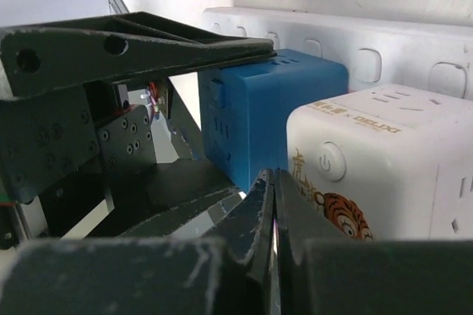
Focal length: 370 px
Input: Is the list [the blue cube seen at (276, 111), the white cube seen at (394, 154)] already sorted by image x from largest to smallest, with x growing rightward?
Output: No.
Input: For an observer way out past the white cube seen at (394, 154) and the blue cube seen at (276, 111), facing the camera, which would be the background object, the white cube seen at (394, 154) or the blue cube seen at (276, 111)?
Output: The white cube.
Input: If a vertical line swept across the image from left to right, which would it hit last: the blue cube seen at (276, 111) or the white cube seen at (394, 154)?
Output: The white cube.
